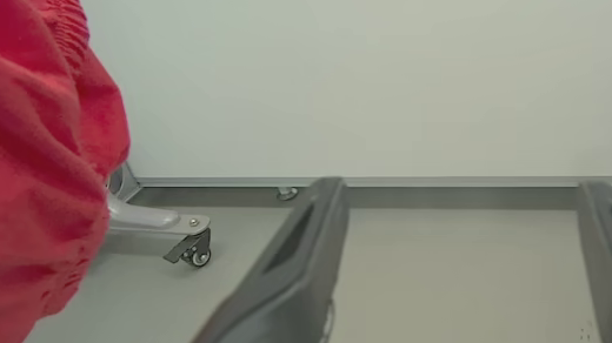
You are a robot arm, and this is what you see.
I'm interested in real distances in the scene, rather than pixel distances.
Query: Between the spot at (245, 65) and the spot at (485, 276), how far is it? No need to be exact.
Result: 493 mm.
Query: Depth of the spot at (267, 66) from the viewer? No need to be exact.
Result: 930 mm.
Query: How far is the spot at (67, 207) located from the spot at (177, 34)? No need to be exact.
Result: 817 mm.
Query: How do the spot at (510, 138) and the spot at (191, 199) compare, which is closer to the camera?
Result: The spot at (510, 138).
